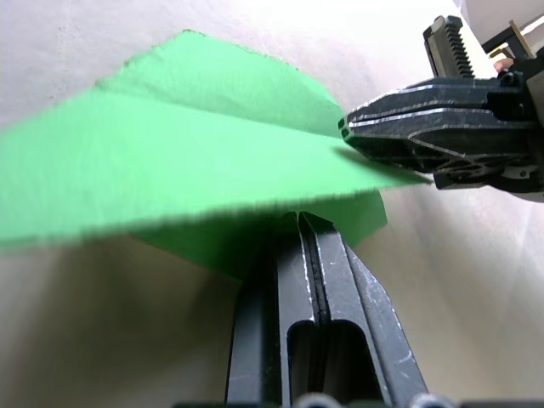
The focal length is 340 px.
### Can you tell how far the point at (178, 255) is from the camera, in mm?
82

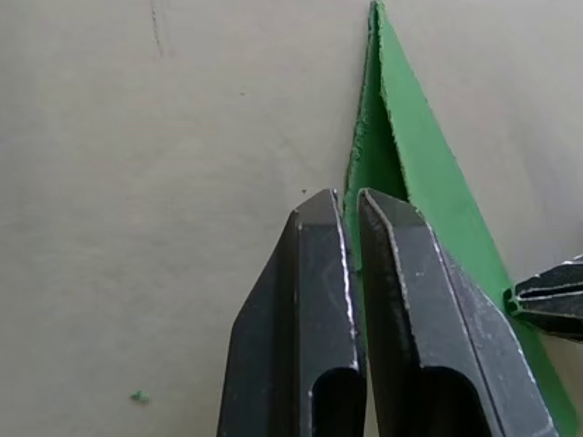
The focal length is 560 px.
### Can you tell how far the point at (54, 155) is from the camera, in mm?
96

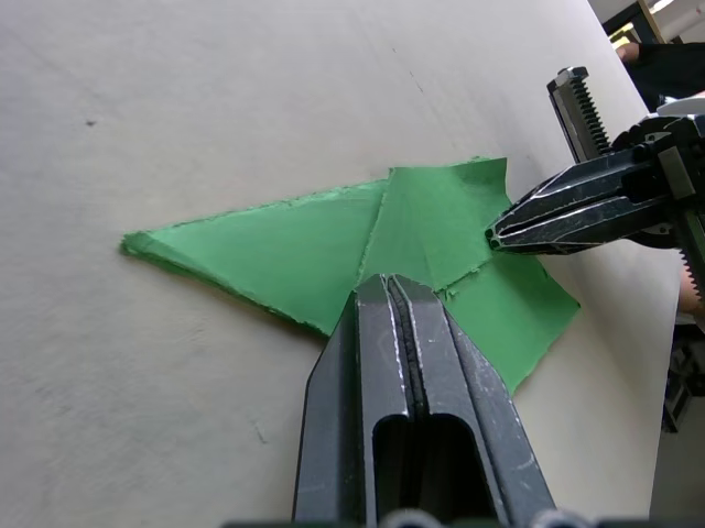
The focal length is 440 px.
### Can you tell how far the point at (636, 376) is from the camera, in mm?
202

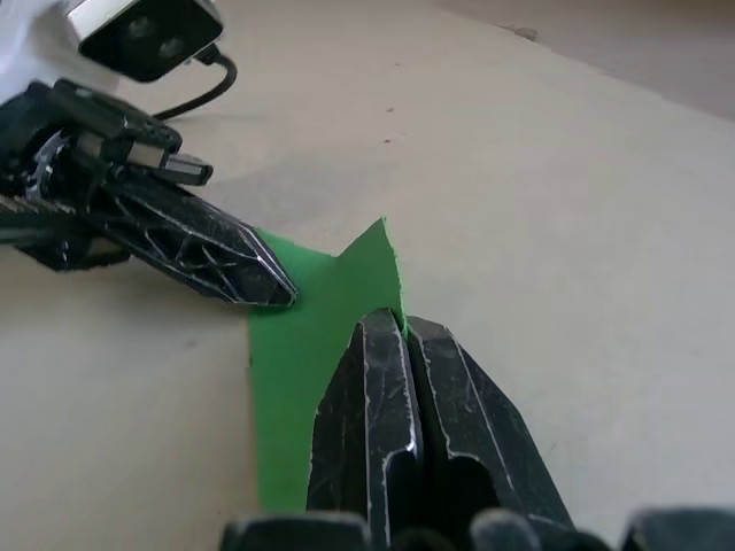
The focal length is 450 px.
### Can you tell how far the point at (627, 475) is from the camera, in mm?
101

